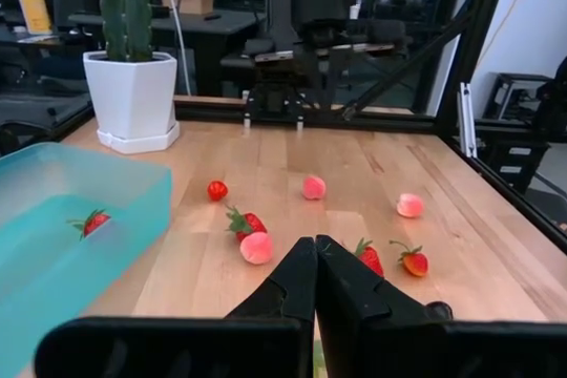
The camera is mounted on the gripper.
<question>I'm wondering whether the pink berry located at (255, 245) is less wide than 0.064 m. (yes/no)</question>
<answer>yes</answer>
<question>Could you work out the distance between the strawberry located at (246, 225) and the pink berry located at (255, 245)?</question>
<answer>3.4 cm or so.</answer>
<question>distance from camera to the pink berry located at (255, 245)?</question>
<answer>It's 34.5 cm away.</answer>
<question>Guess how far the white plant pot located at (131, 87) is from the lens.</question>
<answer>49.2 cm or so.</answer>
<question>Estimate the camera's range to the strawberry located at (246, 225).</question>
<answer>It's about 37.1 cm away.</answer>
